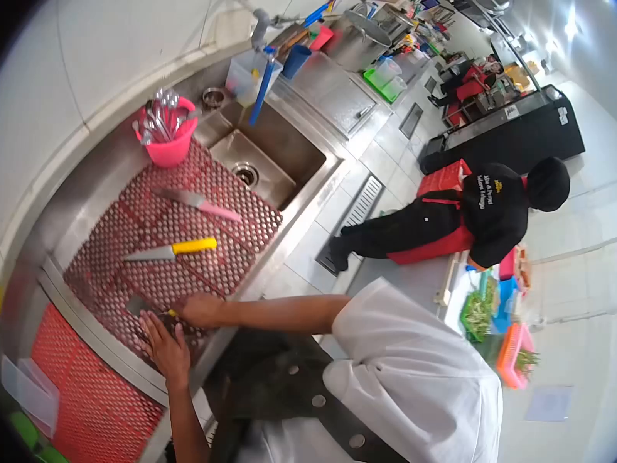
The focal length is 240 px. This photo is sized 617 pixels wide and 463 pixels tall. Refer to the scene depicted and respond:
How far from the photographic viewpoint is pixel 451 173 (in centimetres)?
197.3

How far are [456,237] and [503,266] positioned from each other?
70.6cm

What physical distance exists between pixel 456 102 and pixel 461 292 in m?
3.68

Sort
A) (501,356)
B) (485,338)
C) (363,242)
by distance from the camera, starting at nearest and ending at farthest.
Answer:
(501,356), (485,338), (363,242)

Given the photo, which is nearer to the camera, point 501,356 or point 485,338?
point 501,356

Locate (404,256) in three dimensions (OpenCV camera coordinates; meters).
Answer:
(0.515, 0.136, 1.206)

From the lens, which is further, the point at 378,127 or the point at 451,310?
the point at 378,127

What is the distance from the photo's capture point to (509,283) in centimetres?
101.5

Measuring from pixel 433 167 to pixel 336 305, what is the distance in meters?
2.51

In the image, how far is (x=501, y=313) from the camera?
0.96 metres

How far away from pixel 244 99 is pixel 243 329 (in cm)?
69.8

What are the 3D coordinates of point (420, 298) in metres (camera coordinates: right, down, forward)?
(0.548, 0.331, 1.048)

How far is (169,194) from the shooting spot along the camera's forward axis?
560 mm

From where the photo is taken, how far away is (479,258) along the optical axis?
79.3cm

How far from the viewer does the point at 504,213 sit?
674 mm

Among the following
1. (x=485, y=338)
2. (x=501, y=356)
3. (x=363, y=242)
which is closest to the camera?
(x=501, y=356)

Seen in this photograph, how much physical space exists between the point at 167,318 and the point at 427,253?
1.09 metres

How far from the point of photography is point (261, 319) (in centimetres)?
43.1

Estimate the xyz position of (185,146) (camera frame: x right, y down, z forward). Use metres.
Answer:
(-0.320, -0.218, 0.529)

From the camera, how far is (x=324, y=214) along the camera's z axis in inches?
65.93

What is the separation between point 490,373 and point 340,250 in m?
1.56

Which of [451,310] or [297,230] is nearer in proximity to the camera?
[297,230]

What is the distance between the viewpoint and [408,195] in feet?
7.33
